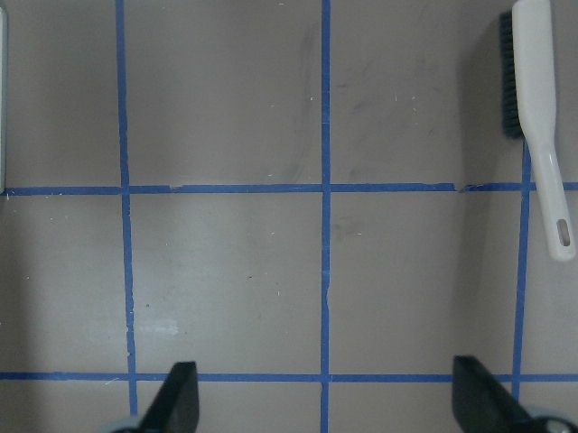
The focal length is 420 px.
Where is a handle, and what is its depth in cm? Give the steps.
Pixel: (545, 161)
Opposite edges: (541, 145), (564, 260)
Apparent span = √((564 − 541)² + (260 − 145)²) = 117 px
True span ≈ 12.0 cm
Distance from the camera = focal length × true span ÷ apparent span = 420 × 12.0 ÷ 117 = 43.1 cm
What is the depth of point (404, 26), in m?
0.485
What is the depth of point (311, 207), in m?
0.507
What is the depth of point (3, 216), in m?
0.517
